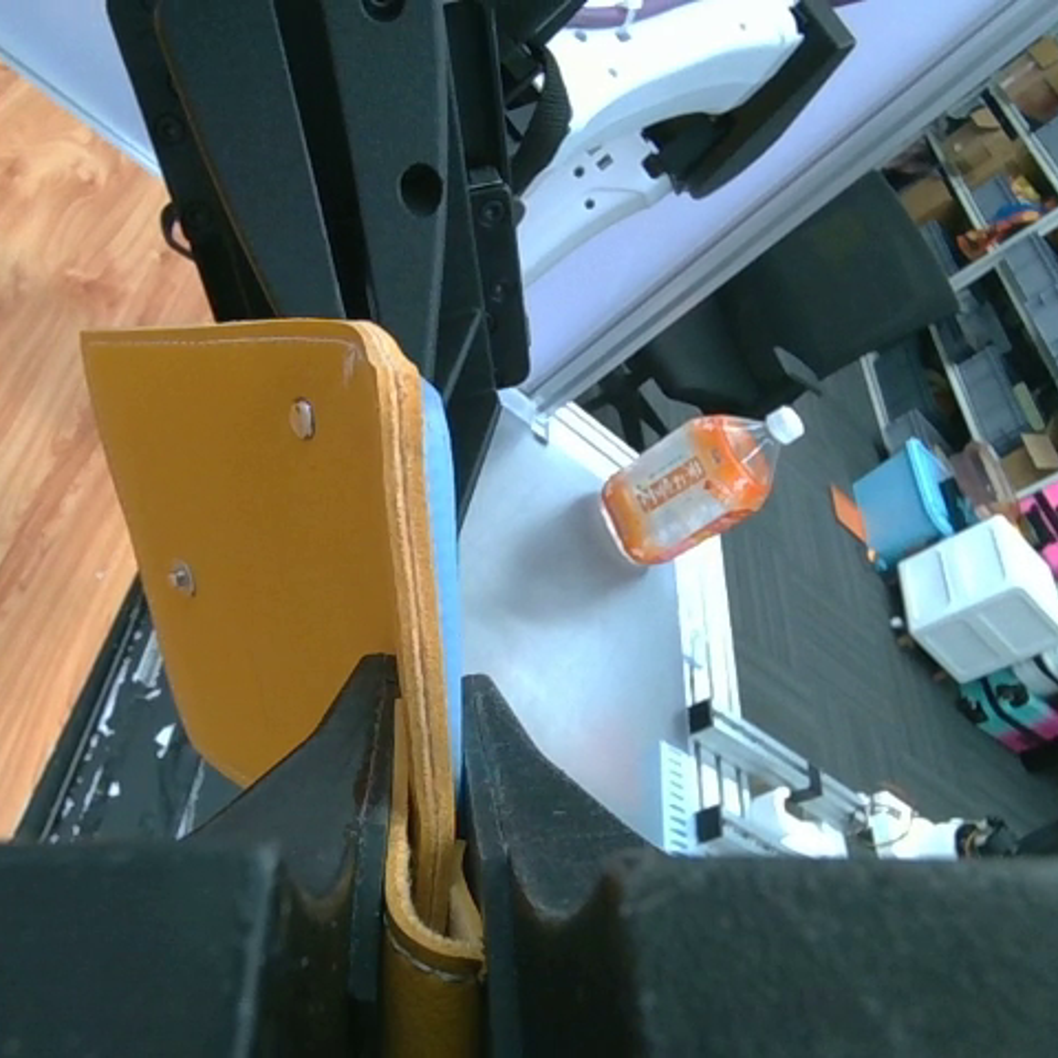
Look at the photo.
Which way, left or right, would the tan leather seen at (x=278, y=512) travel in the picture if someone kicked it straight at the orange bottle seen at (x=695, y=486)?
=> Right
Would a person facing the camera see the tan leather to the right of the orange bottle seen at (x=695, y=486)?
=> Yes
